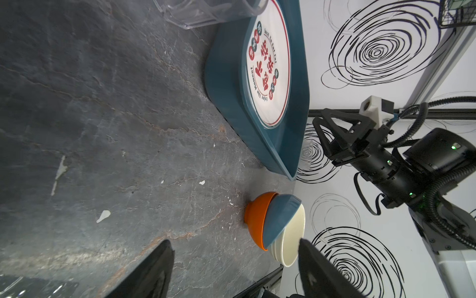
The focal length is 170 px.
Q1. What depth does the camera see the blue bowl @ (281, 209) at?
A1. approx. 0.308 meters

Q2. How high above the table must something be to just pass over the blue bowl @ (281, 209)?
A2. approx. 0.099 meters

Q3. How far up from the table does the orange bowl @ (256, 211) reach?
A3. approx. 0.053 meters

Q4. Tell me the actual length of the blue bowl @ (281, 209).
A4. approx. 0.091 meters

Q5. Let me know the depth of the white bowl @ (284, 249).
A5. approx. 0.336 meters

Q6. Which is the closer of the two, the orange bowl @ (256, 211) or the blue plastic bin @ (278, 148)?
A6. the orange bowl

